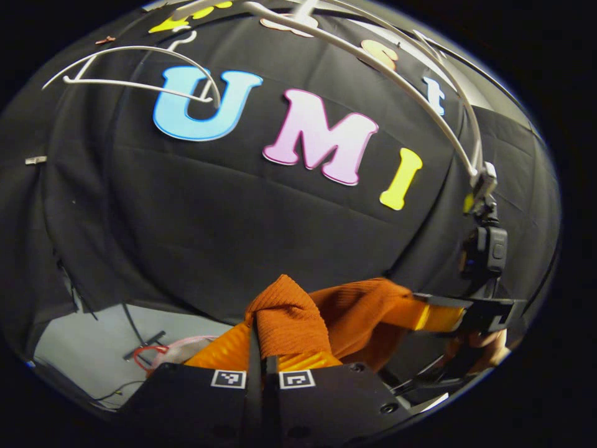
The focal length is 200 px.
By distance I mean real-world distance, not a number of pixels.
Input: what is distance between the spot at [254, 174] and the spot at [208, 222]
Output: Roughly 240 millimeters
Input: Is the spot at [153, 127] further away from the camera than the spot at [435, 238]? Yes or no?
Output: No
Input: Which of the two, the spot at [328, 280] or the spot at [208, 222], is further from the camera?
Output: The spot at [328, 280]
